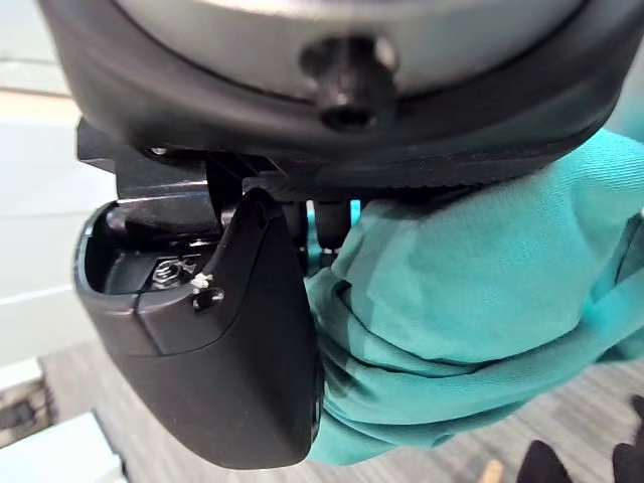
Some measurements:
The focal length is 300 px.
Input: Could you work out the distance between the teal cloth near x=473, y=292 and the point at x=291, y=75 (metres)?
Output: The distance separating the teal cloth near x=473, y=292 and the point at x=291, y=75 is roughly 0.063 metres.
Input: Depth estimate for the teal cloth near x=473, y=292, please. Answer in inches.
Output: The depth of the teal cloth near x=473, y=292 is 2.9 inches.
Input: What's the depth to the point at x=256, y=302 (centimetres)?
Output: The point at x=256, y=302 is at a depth of 6.3 centimetres.
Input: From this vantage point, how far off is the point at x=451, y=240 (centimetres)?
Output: The point at x=451, y=240 sits 7.1 centimetres from the camera.
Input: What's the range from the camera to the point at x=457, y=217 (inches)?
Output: In camera coordinates, the point at x=457, y=217 has a depth of 2.7 inches.
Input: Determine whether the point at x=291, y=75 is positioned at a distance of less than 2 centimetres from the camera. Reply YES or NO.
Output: NO
